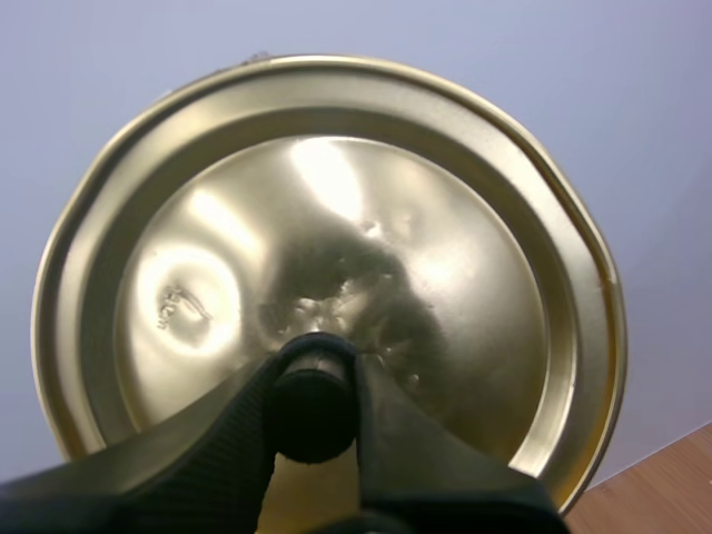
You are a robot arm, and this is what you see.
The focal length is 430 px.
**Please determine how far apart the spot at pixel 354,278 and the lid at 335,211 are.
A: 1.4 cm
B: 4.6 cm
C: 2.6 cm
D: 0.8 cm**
C

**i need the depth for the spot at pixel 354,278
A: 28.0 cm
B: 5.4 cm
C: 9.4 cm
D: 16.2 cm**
D

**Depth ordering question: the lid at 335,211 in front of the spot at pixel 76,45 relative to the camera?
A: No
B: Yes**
B

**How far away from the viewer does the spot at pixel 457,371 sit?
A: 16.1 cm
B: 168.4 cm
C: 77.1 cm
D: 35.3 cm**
A

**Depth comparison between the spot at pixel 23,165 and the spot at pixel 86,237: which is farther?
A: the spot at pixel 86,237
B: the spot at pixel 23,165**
B

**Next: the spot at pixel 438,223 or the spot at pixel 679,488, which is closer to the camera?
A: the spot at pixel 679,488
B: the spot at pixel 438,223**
B

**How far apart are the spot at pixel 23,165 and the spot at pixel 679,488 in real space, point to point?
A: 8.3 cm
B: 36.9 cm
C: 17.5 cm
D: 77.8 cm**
D

